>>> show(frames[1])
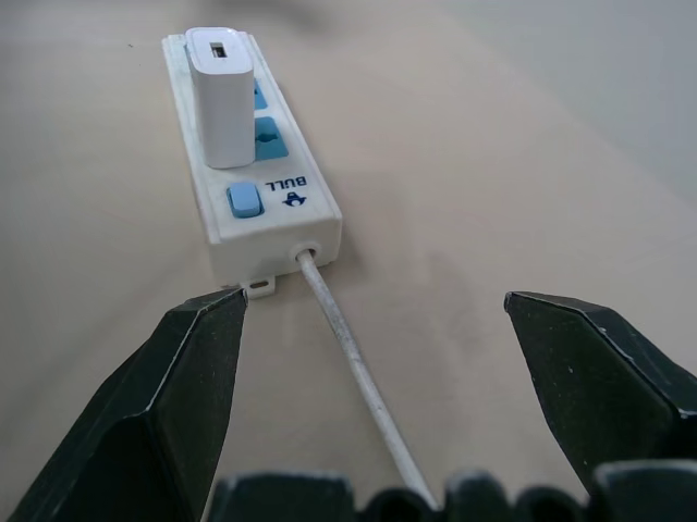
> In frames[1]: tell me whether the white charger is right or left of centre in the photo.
left
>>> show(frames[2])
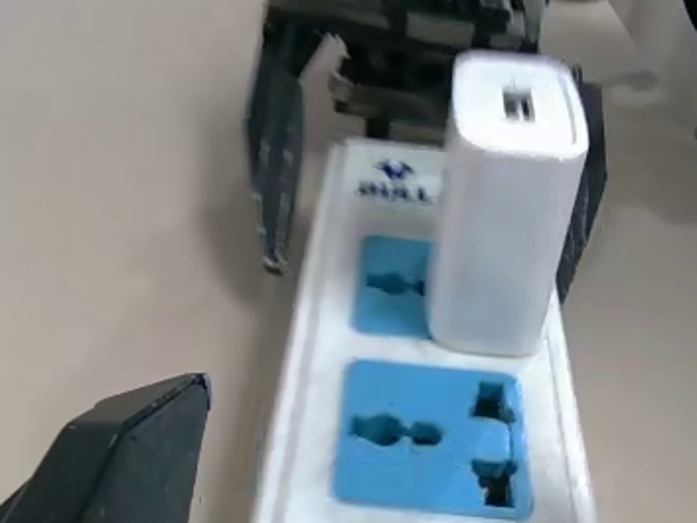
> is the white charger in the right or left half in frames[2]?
right
